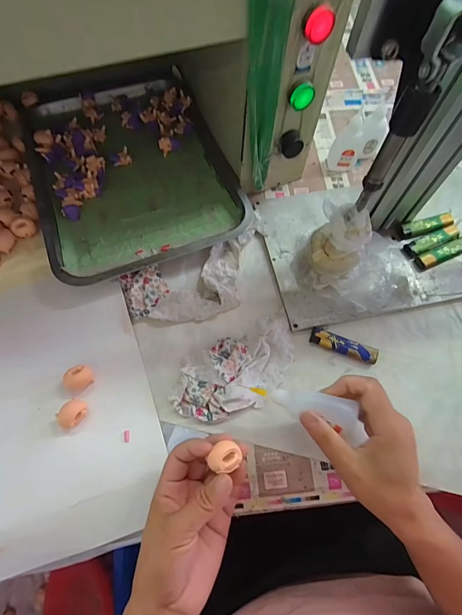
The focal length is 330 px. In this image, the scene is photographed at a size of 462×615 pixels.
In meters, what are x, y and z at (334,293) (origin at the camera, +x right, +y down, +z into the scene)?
(0.131, -0.017, 0.417)

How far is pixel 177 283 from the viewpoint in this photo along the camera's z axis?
43.2cm

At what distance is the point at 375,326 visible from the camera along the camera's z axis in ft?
1.360

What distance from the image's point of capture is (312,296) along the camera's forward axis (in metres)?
0.417

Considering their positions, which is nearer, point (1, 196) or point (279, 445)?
point (279, 445)

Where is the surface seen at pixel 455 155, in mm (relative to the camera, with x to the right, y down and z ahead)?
(240, -163, 351)

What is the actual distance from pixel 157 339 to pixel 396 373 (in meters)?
0.287

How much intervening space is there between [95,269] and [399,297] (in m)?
0.389

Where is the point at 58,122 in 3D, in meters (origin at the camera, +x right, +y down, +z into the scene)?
(-0.263, -0.283, 0.500)

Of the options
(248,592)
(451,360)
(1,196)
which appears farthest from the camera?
(248,592)

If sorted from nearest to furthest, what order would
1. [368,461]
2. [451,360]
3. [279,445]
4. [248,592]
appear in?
1. [368,461]
2. [279,445]
3. [451,360]
4. [248,592]

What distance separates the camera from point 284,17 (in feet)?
0.957

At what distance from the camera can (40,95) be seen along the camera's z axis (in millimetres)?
517

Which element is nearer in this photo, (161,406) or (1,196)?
(161,406)

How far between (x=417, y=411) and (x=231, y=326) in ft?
0.768

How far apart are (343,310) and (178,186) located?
28.9cm

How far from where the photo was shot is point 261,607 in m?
0.343

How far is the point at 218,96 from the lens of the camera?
509 millimetres

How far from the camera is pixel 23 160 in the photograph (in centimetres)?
47.2

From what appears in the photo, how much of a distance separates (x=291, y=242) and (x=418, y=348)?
0.680 ft

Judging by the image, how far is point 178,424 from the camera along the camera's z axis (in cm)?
36.0

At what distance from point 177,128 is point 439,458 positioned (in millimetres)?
561

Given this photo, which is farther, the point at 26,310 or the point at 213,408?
the point at 26,310
